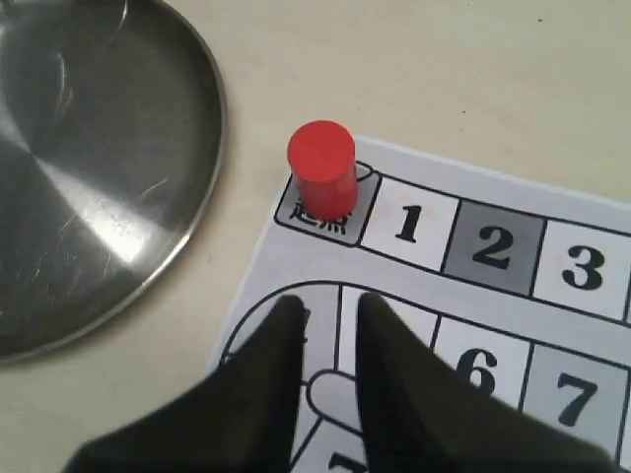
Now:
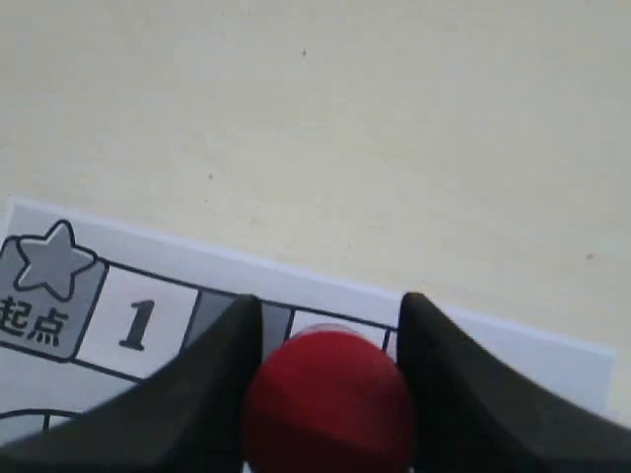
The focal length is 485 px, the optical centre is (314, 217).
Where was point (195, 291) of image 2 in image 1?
[456, 200]
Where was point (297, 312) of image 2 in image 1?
[549, 222]
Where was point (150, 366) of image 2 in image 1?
[422, 255]
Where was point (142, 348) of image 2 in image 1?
[414, 241]
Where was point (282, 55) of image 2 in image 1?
[521, 19]
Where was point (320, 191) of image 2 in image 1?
[562, 126]
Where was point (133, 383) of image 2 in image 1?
[409, 267]
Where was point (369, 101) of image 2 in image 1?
[601, 55]
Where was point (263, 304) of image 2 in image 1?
[514, 213]
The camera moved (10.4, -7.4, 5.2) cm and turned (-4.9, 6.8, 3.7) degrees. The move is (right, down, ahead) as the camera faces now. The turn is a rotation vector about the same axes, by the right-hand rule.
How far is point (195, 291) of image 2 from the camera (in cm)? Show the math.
Match in image 1: (456, 200)
Lens distortion: small
With the camera's turn undone = (456, 200) rotated by (4.9, -6.8, -3.7) degrees = (393, 152)
Disparity in x = 393 - 195 = 198 px
Pixels from centre = 393 - 314 = 79 px
Depth = (focal length * move right - pixels from centre * move ahead) / disparity = (485 * 10.4 - 79 * 5.2) / 198 = (5044 - 410.8) / 198 = 4633.2 / 198 = 23.4 cm
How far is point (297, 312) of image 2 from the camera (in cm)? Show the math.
Match in image 1: (549, 222)
Lens distortion: small
With the camera's turn undone = (549, 222) rotated by (4.9, -6.8, -3.7) degrees = (481, 168)
Disparity in x = 481 - 297 = 184 px
Pixels from centre = 481 - 314 = 167 px
Depth = (focal length * move right - pixels from centre * move ahead) / disparity = (485 * 10.4 - 167 * 5.2) / 184 = (5044 - 868.4) / 184 = 4175.6 / 184 = 22.7 cm
